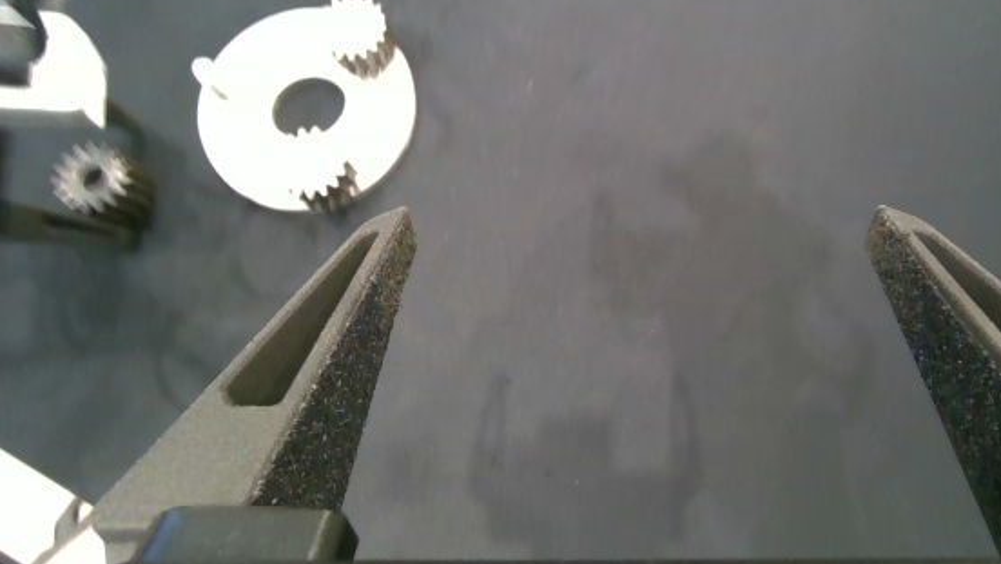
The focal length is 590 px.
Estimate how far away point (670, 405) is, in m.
0.35
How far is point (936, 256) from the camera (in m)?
0.11
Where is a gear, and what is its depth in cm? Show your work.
Position in the image: (363, 40)
Endpoints: (335, 36), (389, 32)
Span in pixels = √((389 − 335)² + (36 − 32)²) = 54 px
True span ≈ 3.4 cm
Depth = focal length × true span / span in pixels = 590 × 3.4 / 54 = 37.1 cm
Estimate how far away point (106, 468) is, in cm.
33.4
